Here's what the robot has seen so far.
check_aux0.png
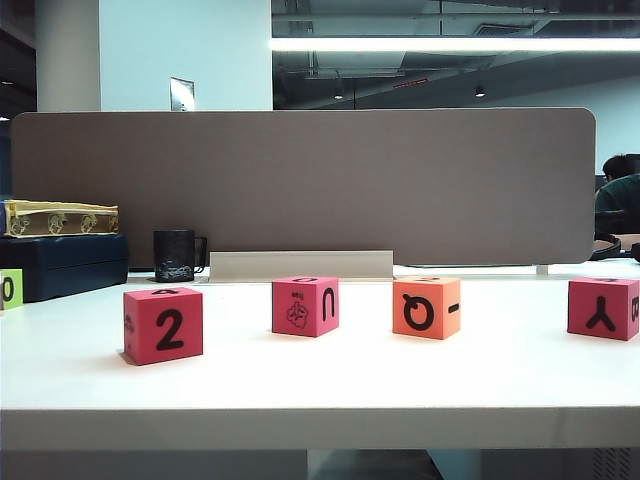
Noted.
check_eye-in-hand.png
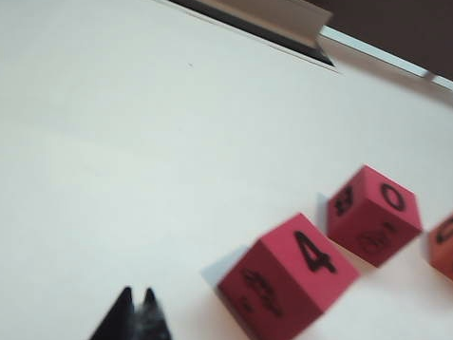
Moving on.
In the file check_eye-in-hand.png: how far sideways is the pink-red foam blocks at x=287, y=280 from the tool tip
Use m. 0.067 to the right
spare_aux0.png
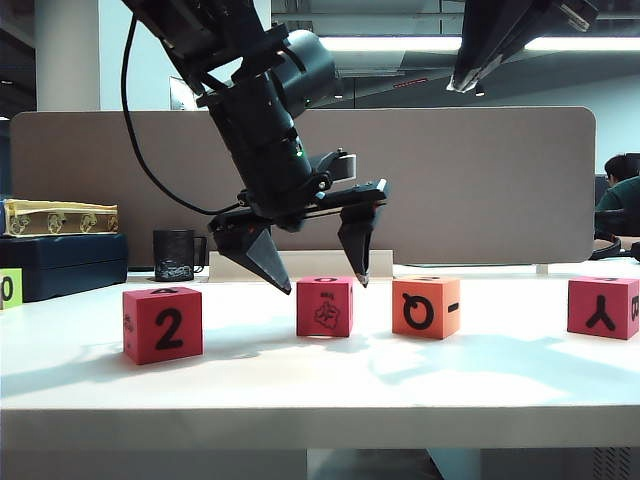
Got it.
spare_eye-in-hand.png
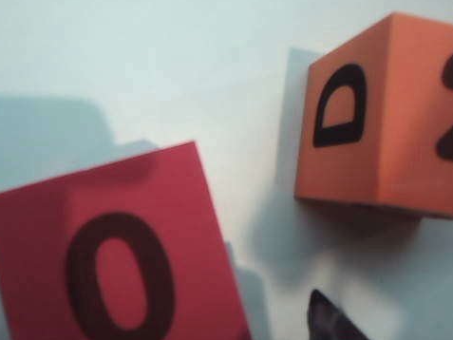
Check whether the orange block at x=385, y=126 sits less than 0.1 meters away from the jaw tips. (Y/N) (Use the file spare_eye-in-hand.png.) Y
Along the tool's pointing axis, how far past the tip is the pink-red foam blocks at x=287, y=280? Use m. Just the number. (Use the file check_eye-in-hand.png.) 0.101
